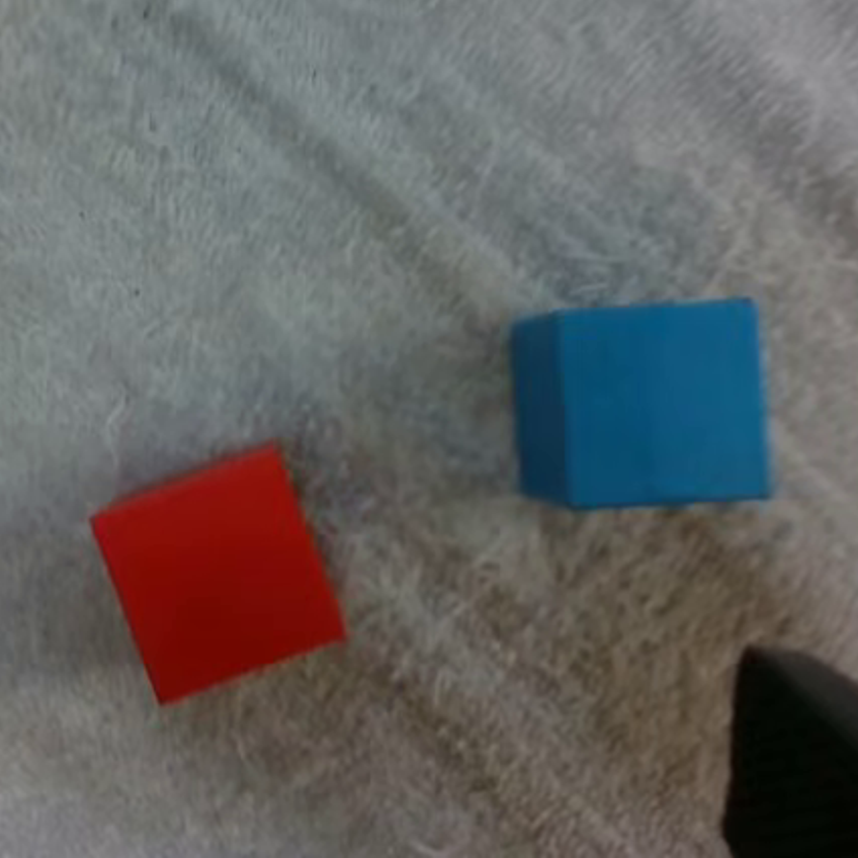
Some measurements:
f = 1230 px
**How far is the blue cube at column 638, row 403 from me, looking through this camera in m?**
Relative to the camera, the blue cube at column 638, row 403 sits at a depth of 0.229 meters.

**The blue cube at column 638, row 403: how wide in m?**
For the blue cube at column 638, row 403, the width is 0.048 meters.

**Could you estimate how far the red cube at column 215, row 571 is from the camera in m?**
In this image, the depth of the red cube at column 215, row 571 is roughly 0.232 meters.

